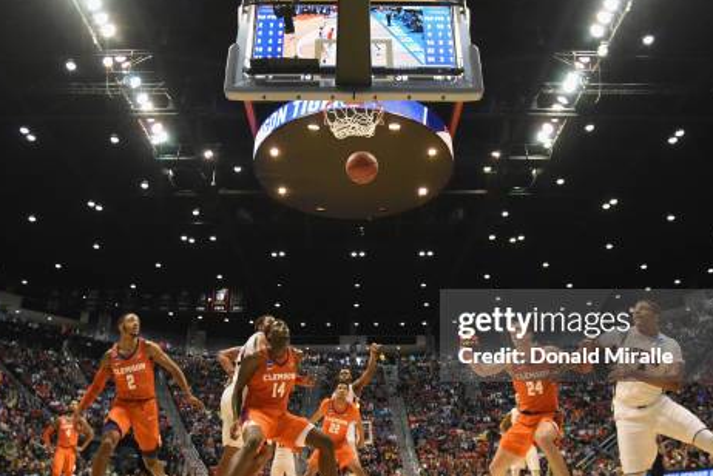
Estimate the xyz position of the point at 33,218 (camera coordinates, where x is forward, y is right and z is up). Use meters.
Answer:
(21.11, -10.60, 0.63)

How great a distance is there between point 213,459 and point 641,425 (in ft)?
75.1

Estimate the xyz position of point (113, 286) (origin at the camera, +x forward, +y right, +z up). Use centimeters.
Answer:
(2992, -1128, -225)

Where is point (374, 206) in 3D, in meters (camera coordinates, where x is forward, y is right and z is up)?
(14.40, 0.40, 0.71)

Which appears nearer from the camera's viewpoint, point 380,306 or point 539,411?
point 539,411

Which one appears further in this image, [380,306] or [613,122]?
[380,306]

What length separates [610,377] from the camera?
527 centimetres

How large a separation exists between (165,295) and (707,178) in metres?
23.3

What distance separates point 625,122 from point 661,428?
9954 millimetres

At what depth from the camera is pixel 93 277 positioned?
28.4 m

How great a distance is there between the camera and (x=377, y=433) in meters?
28.1

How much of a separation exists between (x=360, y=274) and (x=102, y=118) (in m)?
14.7

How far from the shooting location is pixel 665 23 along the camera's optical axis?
10.7 meters

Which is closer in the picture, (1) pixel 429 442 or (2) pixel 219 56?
(2) pixel 219 56

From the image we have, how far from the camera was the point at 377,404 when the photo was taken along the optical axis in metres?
31.0

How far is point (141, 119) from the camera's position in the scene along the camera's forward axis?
12946 mm

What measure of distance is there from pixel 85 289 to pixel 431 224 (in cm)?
1855

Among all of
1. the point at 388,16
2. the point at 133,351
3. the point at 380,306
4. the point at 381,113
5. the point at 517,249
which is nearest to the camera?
the point at 388,16

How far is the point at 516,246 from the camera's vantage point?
21940mm

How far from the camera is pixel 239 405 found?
16.0 ft

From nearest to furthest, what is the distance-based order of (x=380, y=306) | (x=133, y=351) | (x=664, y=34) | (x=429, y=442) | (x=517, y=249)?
(x=133, y=351) → (x=664, y=34) → (x=517, y=249) → (x=429, y=442) → (x=380, y=306)

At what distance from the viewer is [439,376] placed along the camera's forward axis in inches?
1299

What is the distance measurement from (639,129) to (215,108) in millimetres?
9045
